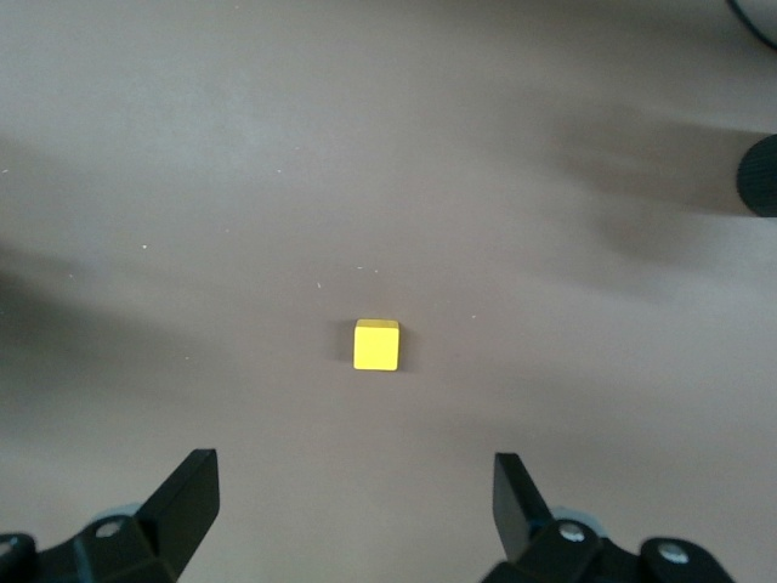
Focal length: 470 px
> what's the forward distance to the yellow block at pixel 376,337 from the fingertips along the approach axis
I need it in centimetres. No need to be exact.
36 cm
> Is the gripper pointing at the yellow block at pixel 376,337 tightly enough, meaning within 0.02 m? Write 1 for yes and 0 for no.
0
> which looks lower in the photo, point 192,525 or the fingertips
point 192,525
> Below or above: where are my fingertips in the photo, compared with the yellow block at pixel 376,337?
below
